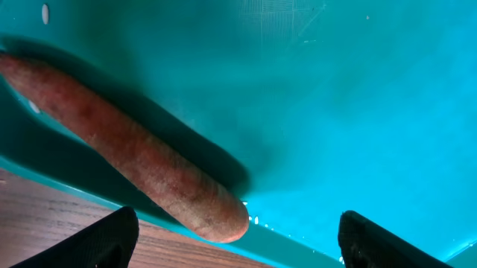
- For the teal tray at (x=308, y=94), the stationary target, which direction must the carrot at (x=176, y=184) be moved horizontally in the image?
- right
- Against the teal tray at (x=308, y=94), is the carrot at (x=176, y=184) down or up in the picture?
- down
